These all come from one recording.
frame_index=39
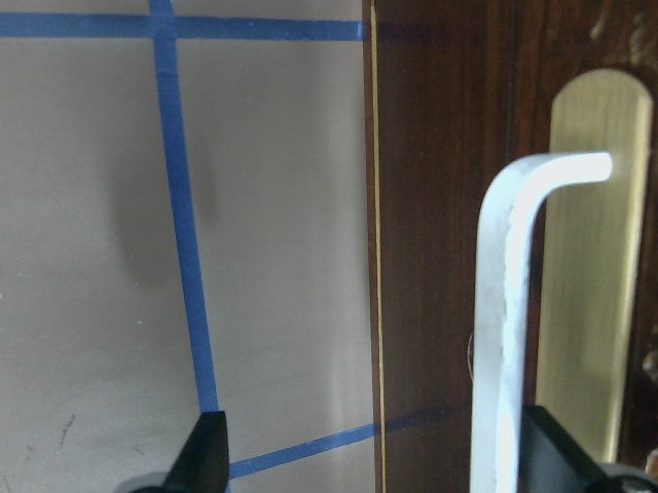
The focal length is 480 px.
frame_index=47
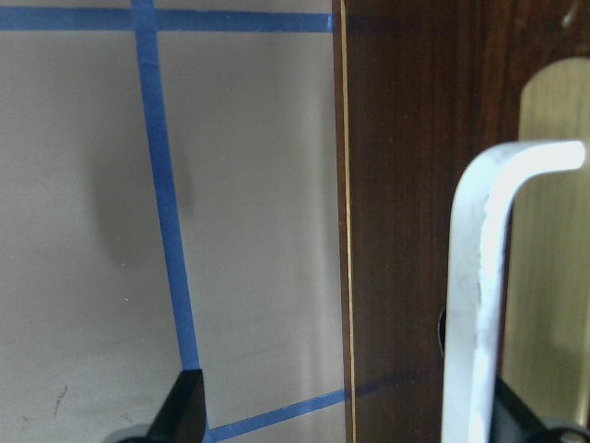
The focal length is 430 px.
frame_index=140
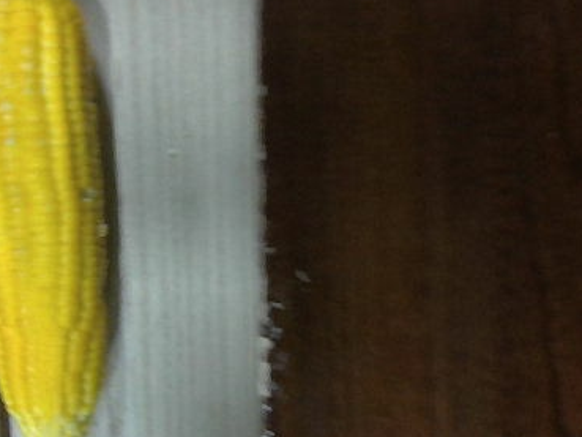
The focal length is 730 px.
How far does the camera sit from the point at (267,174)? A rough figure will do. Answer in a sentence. It's roughly 21 cm from the lens.
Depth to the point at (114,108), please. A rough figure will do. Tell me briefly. Maybe 23 cm.
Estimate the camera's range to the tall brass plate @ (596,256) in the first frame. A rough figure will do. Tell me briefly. Roughly 13 cm.
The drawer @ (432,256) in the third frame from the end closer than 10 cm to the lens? no
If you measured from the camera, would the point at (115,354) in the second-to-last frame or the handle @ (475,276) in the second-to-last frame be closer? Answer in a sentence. The handle @ (475,276) in the second-to-last frame sits closer.
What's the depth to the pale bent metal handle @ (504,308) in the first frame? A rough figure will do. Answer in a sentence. That's 13 cm.
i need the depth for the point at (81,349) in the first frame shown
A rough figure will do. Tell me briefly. 24 cm.
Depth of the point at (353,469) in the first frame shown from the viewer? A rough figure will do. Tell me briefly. About 31 cm from the camera.
